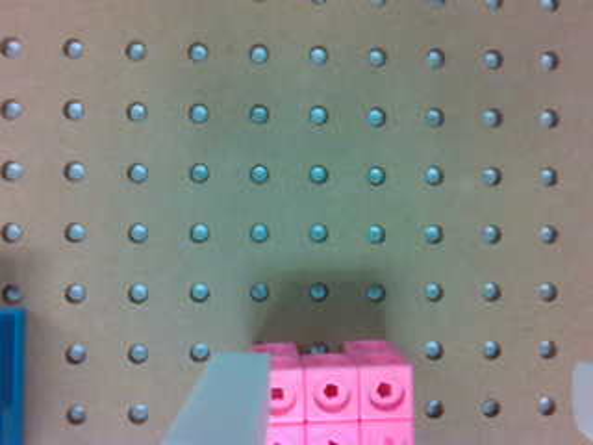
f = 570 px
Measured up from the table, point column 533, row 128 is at 0.00 meters.
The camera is 0.24 meters above the table.
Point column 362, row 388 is 0.04 meters above the table.
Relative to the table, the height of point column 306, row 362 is 0.03 meters.
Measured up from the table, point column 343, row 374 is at 0.04 meters.
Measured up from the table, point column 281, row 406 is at 0.04 meters.
